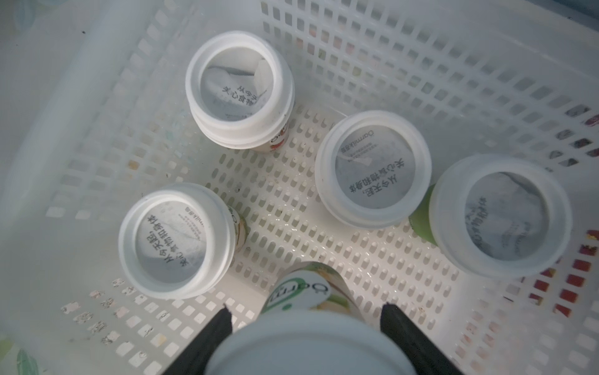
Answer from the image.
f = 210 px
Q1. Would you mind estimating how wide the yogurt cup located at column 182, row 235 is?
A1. Somewhere near 7 cm.

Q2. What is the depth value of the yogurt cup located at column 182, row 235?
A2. 15 cm or so.

